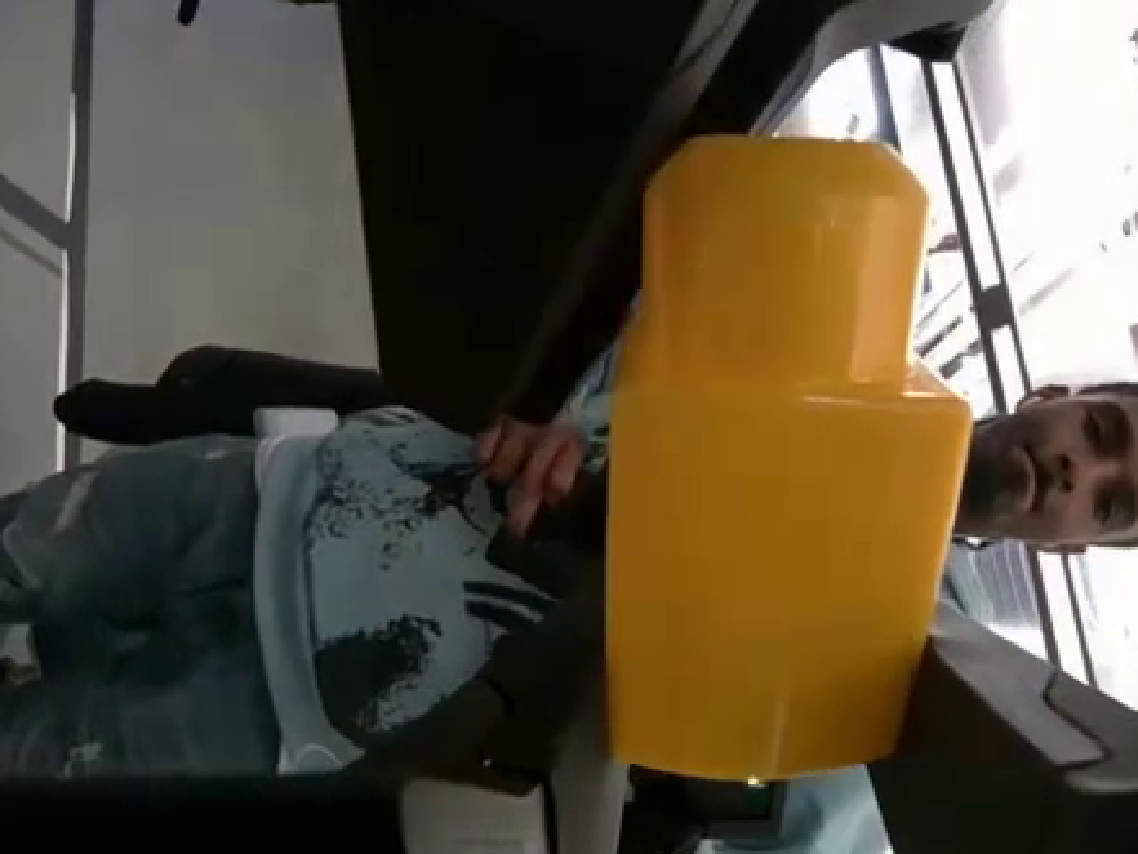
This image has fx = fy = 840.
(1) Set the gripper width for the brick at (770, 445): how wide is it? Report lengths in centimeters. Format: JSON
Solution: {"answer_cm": 3}
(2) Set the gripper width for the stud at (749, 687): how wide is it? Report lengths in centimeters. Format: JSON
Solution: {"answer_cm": 3}
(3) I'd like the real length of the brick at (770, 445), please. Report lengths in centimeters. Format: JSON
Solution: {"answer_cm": 6}
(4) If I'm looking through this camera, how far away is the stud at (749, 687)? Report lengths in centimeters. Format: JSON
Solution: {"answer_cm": 8}
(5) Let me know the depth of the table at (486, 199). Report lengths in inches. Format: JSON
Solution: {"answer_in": 3}
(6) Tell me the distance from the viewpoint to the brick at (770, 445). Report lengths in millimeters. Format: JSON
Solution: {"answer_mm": 73}
